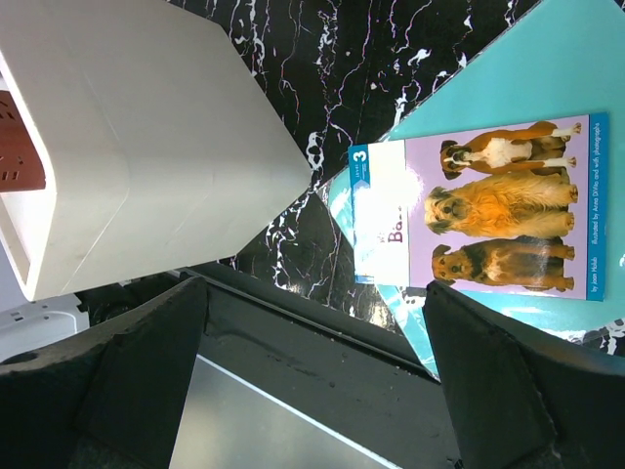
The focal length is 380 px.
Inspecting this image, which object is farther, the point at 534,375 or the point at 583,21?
the point at 583,21

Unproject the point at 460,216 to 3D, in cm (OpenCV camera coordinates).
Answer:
(13.8, -2.1, 36.7)

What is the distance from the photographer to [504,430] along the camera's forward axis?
0.09m

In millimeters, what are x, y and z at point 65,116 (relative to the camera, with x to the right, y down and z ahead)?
(-165, -80, 249)

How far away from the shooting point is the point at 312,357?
0.49 metres

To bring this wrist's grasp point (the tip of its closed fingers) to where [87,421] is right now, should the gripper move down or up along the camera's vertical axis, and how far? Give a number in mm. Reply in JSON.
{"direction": "down", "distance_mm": 17}

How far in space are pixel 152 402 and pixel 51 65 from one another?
270 mm

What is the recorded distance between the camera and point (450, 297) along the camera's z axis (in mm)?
123

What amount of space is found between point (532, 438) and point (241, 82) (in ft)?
1.52

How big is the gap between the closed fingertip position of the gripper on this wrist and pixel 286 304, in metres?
0.37

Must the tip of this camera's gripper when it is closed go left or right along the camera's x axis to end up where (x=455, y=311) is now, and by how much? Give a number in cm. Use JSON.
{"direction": "right", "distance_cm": 4.4}

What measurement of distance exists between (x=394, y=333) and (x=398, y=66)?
283mm

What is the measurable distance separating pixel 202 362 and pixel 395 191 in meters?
0.42

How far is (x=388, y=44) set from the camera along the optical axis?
38.8 cm

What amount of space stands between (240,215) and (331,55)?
20.5 centimetres

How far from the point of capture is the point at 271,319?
520mm

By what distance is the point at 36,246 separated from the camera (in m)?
0.28

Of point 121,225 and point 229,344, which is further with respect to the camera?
point 229,344

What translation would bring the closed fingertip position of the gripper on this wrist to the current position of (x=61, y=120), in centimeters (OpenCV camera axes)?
(-16.3, -9.6, 9.5)

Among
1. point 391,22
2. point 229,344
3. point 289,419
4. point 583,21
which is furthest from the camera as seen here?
point 229,344

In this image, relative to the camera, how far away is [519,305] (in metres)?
0.35

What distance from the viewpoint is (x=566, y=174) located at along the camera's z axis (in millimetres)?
316

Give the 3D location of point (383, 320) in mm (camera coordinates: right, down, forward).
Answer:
(76, 93, 432)

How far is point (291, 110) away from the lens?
0.46 m

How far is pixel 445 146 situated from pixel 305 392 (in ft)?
1.15

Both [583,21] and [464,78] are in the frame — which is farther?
[464,78]

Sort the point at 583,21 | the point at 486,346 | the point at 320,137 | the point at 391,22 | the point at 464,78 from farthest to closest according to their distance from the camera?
the point at 320,137, the point at 391,22, the point at 464,78, the point at 583,21, the point at 486,346
